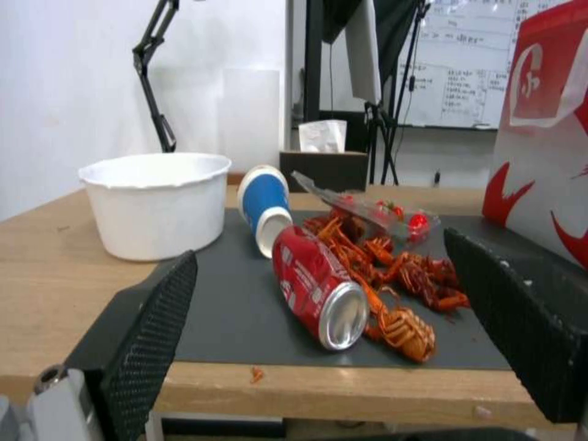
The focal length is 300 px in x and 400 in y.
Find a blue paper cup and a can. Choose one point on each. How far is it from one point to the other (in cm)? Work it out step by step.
Blue paper cup: pixel (262, 193), depth ≈ 46.4 cm
Can: pixel (321, 294), depth ≈ 27.7 cm
Difference across the image ≈ 11.2 cm
Depth difference = 46.4 - 27.7 = 18.7 cm
Distance = √(difference across the image² + depth difference²) = √(11.2² + 18.7²) = 21.8 cm
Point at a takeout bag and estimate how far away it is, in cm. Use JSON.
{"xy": [536, 198], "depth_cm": 50.4}
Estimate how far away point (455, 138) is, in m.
2.85
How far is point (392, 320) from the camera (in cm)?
28.4
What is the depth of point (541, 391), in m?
0.07
